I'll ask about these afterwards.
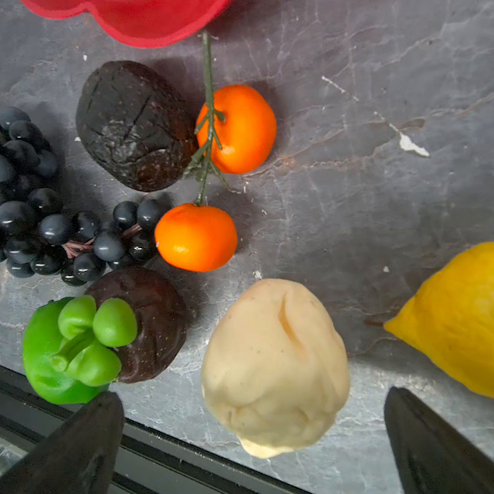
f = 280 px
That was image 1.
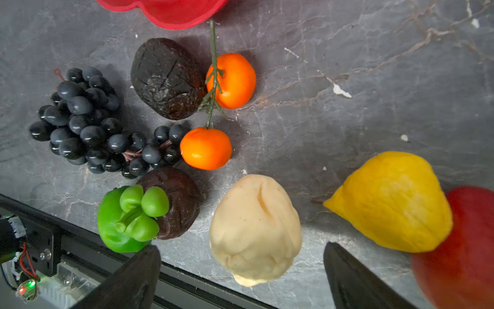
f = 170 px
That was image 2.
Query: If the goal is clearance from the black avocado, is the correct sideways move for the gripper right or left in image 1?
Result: right
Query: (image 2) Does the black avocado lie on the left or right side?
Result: left
